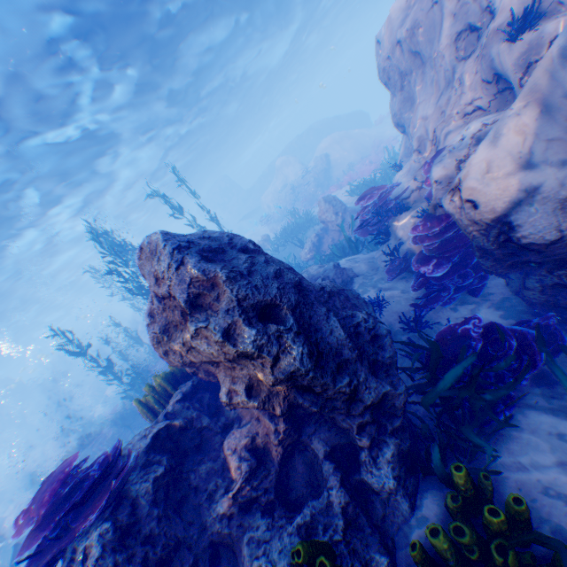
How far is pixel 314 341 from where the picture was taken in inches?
138

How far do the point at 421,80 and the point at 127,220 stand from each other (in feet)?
111

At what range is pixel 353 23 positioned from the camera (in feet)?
133

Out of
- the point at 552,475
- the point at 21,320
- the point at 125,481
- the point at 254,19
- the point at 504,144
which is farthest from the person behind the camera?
the point at 21,320

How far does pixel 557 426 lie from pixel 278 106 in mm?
53811

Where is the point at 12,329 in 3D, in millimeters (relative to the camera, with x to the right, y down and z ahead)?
(-32161, 5422, 33688)

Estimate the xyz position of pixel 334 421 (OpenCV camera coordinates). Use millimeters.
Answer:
(699, 1892, 3893)

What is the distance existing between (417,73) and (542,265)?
696 centimetres

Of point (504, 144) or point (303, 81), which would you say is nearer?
point (504, 144)

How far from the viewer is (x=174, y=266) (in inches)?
136

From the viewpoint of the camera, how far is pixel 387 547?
9.93 ft

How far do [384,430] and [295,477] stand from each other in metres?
1.41

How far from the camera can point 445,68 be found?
679 cm

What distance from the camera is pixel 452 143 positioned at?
5.80 meters

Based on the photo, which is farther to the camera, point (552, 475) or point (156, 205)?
point (156, 205)

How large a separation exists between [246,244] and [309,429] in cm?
284

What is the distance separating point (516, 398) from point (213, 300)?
4330 mm

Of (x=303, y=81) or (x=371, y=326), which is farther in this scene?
(x=303, y=81)

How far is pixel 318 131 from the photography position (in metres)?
37.9

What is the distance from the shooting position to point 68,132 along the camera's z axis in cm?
1402

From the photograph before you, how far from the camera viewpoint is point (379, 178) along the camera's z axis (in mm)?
16203

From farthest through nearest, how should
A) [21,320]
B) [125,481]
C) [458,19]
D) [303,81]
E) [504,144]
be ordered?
[303,81], [21,320], [458,19], [504,144], [125,481]

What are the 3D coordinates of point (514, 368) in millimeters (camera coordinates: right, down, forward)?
(3143, 1152, 3861)
